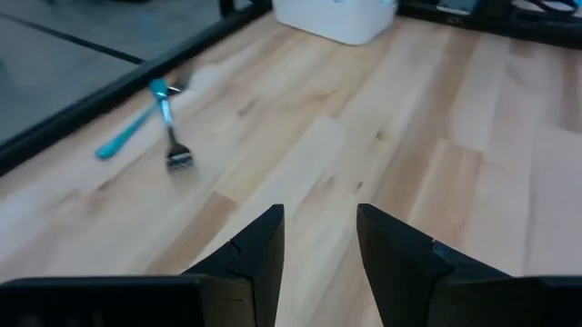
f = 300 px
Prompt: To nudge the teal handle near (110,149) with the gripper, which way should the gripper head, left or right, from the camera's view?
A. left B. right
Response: A. left

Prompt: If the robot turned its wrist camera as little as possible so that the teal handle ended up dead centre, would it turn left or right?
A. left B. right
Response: A. left

